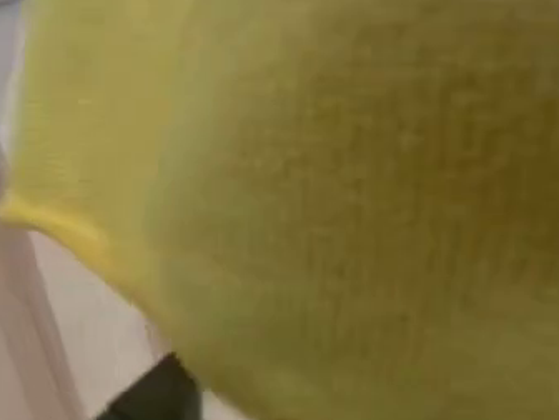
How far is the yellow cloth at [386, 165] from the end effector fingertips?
about 5.8 centimeters

